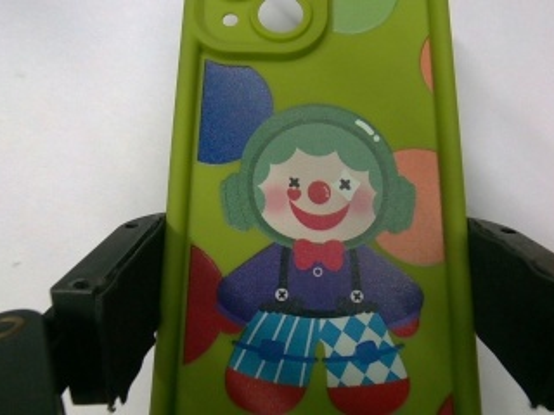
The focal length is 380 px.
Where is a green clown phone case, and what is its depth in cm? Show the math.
Position in the image: (317, 313)
Edge pixels: (168, 207), (463, 207)
Apparent size = 463 - 168 = 295 px
Actual size: about 6.6 cm
Depth = focal length * actual size / apparent size = 380 * 6.6 / 295 = 8.5 cm
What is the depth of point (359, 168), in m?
0.086
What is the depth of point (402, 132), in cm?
8.8
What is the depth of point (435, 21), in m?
0.092
